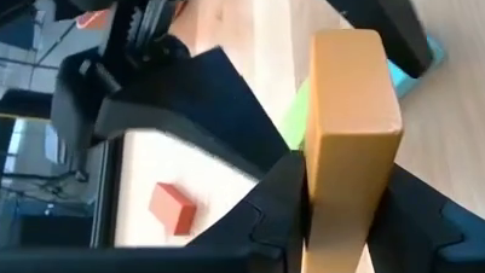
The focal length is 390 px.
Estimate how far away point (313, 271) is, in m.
0.096
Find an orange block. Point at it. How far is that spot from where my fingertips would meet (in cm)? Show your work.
Where the fingertips would meet: at (331, 175), depth ≈ 11.0 cm
Orange block: at (172, 207), depth ≈ 36.1 cm
Forward = object depth − fingertip depth = 36.1 − 11.0 = 25.1 cm
Right of the fingertips ≈ -12.3 cm
Down from the fingertips ≈ 7.4 cm
Total distance = √(forward² + right² + down²) = √(25.1² + (-12.3)² + 7.4²) = 28.9 cm
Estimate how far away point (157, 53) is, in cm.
15.6
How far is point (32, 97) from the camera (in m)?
2.784
